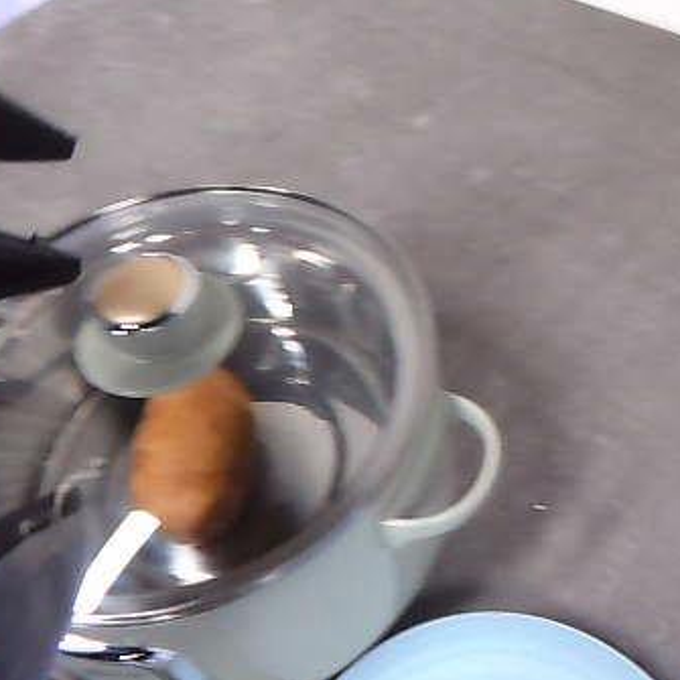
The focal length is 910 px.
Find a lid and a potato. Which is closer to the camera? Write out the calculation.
Lid: at (325, 342), depth ≈ 51.8 cm
Potato: at (189, 449), depth ≈ 43.4 cm
Comparison: 43.4 < 51.8
Closer to the camera: potato
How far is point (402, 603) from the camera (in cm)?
44.1
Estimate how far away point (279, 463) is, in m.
0.526
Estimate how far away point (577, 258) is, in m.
0.622
